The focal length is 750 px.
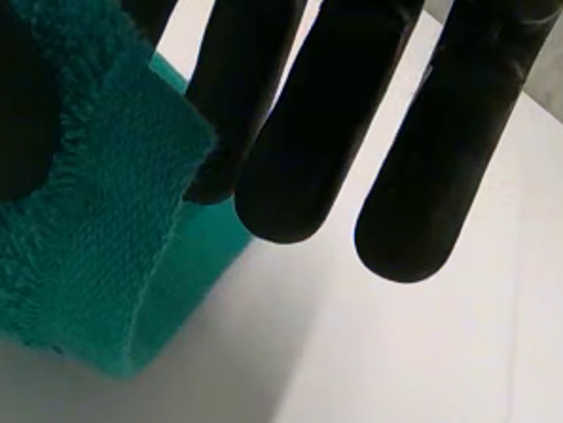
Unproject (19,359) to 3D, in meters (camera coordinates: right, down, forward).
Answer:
(-0.055, 0.031, 0.151)

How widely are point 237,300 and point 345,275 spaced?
0.190 feet

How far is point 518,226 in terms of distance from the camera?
0.401 metres

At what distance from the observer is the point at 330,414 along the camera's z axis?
0.206 m

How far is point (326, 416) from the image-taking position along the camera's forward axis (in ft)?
0.672

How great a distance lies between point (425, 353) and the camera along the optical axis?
258mm

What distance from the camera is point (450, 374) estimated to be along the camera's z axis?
259 millimetres

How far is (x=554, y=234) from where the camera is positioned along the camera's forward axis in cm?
43.1

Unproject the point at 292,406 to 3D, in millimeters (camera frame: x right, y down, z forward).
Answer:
(3, 52, 199)

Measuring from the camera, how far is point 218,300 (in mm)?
207

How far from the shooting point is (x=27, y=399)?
14.6cm

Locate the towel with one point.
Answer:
(14, 230)
